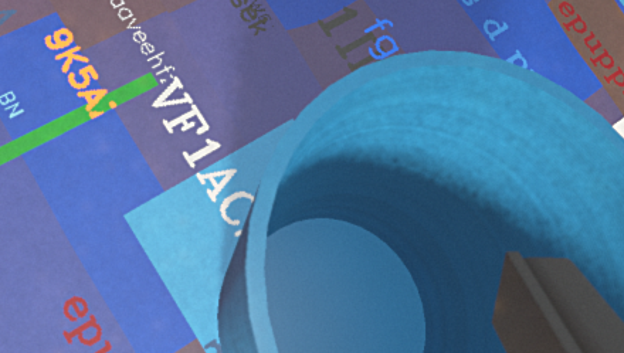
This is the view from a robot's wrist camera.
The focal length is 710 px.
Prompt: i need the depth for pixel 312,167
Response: Close to 0.159 meters.

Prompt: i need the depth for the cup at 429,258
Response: Close to 0.197 meters.

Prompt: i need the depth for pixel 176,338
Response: Close to 0.182 meters.

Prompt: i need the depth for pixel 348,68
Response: Close to 0.222 meters.

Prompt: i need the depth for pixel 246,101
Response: Close to 0.207 meters.

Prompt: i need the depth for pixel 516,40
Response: Close to 0.247 meters.

